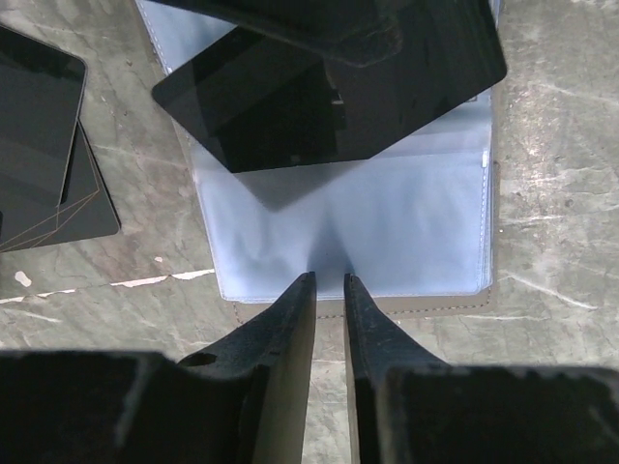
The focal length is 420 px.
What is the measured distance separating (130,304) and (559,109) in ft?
0.579

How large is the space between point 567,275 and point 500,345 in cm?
3.9

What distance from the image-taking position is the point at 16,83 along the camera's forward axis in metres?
0.145

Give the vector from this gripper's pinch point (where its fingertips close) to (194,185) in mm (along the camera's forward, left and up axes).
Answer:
(3, 48, 35)

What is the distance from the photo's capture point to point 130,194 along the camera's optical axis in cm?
15.9

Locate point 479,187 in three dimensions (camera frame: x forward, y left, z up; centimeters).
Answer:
(13.2, -5.5, 1.5)

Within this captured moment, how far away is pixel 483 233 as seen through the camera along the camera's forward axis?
0.138 metres

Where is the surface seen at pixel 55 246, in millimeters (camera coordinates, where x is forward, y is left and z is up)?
(173, 100, -6)

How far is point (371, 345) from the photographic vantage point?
3.28 inches

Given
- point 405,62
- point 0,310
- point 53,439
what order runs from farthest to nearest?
point 0,310, point 405,62, point 53,439

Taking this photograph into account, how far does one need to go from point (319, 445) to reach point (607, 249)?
0.500ft

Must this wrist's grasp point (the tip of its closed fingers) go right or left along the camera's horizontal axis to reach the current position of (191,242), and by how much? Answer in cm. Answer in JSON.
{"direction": "left", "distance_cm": 5.2}

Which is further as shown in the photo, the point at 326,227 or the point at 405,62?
the point at 326,227

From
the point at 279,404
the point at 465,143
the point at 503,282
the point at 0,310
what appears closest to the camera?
the point at 279,404

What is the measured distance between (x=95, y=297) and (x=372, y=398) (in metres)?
0.168

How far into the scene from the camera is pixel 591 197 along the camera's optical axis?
0.440ft

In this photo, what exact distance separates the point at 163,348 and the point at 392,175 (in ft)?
0.411

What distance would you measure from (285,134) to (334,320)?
8.0 centimetres

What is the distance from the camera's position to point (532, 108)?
0.413 ft

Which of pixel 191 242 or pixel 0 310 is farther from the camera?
pixel 0 310

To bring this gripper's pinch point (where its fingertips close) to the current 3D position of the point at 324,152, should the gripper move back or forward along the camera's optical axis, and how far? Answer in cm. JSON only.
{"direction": "back", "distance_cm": 2.0}

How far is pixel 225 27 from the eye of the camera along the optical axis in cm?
11.8

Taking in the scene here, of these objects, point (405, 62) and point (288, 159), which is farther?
point (288, 159)

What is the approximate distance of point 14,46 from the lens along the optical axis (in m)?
0.141

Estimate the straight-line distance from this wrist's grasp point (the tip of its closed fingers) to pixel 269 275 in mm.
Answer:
23

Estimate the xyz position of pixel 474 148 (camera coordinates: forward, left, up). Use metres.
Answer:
(0.127, -0.052, 0.026)

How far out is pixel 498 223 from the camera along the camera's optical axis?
0.143 metres
